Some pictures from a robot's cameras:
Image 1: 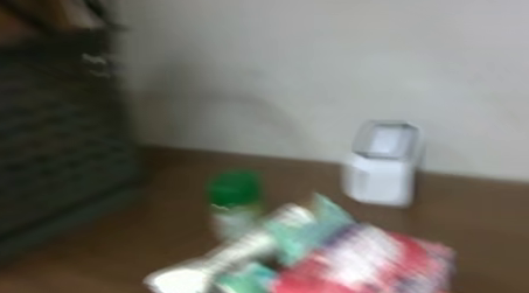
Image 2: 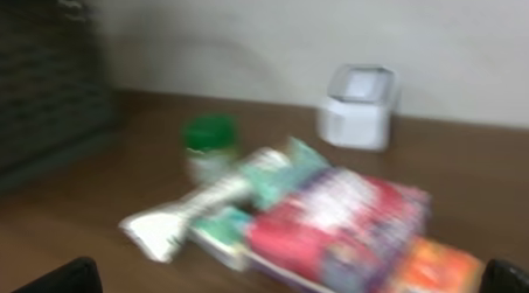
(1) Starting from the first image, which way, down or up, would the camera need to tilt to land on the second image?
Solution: down
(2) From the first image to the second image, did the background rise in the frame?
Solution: yes
